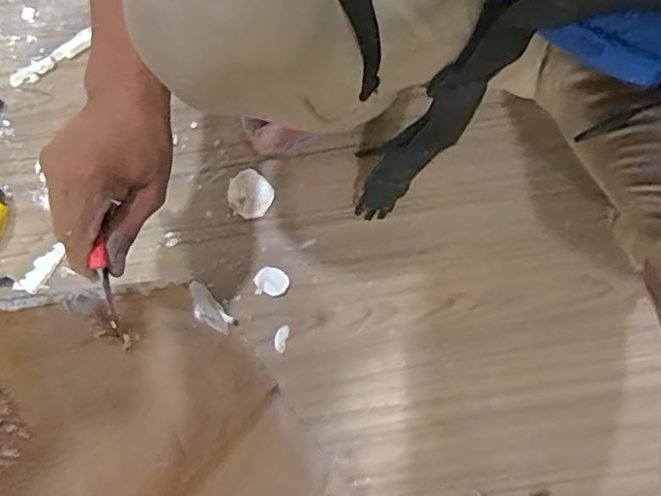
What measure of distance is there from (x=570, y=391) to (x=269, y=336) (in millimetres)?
291

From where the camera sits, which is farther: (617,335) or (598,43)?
(617,335)

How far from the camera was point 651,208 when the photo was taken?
1.257 feet

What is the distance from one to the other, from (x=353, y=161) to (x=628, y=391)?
34.4 centimetres

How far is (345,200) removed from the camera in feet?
2.05

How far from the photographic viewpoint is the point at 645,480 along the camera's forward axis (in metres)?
0.59

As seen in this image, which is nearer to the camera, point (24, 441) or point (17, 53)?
point (24, 441)

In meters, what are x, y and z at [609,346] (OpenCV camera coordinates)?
(0.263, 0.093, 0.625)

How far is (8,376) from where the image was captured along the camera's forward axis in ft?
0.81

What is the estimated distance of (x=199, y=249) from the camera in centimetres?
59.6

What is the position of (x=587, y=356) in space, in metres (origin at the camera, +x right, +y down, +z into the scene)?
(0.242, 0.102, 0.623)

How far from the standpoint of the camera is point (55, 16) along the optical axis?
0.63m

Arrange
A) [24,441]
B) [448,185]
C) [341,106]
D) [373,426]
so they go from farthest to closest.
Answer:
1. [448,185]
2. [373,426]
3. [341,106]
4. [24,441]

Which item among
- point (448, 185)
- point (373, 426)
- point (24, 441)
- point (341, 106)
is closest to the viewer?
point (24, 441)

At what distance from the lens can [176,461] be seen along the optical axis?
329 millimetres

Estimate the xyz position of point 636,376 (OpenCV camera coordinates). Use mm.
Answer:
(287, 121, 627)

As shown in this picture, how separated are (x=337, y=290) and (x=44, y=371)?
363 millimetres

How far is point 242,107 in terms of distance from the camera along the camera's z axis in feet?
1.05

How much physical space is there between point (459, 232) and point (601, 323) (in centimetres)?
15.8

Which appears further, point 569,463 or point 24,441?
point 569,463

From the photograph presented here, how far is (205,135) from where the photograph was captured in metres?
0.61

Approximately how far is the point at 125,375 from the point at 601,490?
0.47m

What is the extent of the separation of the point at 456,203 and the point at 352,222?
11.4 cm
